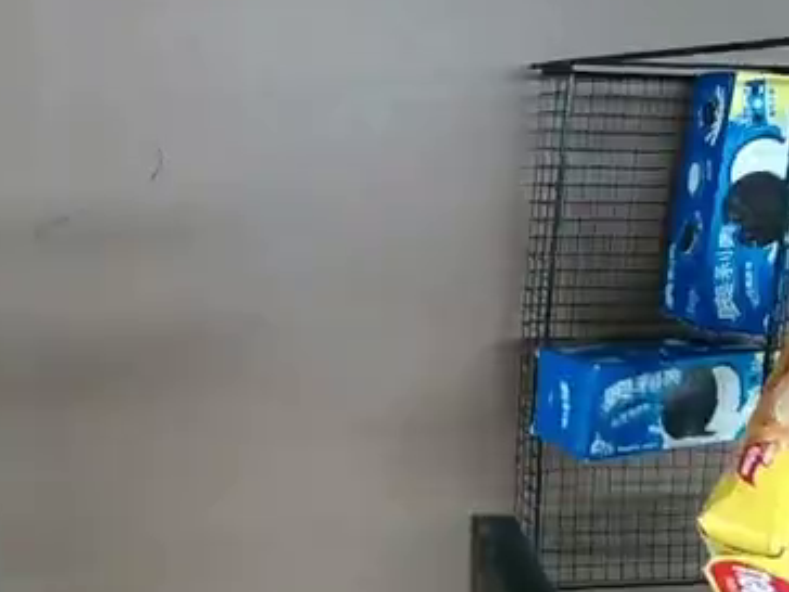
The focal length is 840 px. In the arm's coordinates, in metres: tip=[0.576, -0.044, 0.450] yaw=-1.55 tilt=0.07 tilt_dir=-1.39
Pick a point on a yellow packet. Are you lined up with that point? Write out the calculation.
Yellow packet: at (785, 517)
Spot straight below the gripper: (226, 242)
Offset right in the picture ≈ 0.232 m
Offset up in the picture ≈ -0.089 m
Picture right, in the arm's axes = (cos(yaw), sin(yaw)) = (cos(-1.55), sin(-1.55)) = (0.021, -1.000)
Picture up, in the arm's axes = (-sin(yaw), cos(yaw)) = (1.000, 0.021)
Move = offset right × picture right + offset up × picture up = 0.232 × (0.021, -1.000) + (-0.089) × (1.000, 0.021) = (-0.084, -0.234) m
Target = tip + move = (0.576, -0.044) + (-0.084, -0.234) = (0.492, -0.278) m
Distance to move = √((-0.084)² + (-0.234)²) = 0.249 m
Lined up (within 0.02 m)? 0.249 ≥ 0.02, so no
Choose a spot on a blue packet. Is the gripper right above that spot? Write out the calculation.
Blue packet: at (612, 397)
Spot straight below the gripper: (226, 242)
Offset right in the picture ≈ 0.233 m
Offset up in the picture ≈ -0.088 m
Picture right, in the arm's axes = (cos(yaw), sin(yaw)) = (cos(-1.55), sin(-1.55)) = (0.021, -1.000)
Picture up, in the arm's axes = (-sin(yaw), cos(yaw)) = (1.000, 0.021)
Move = offset right × picture right + offset up × picture up = 0.233 × (0.021, -1.000) + (-0.088) × (1.000, 0.021) = (-0.083, -0.235) m
Target = tip + move = (0.576, -0.044) + (-0.083, -0.235) = (0.493, -0.279) m
Distance to move = √((-0.083)² + (-0.235)²) = 0.249 m
Lined up (within 0.02 m)? 0.249 ≥ 0.02, so no
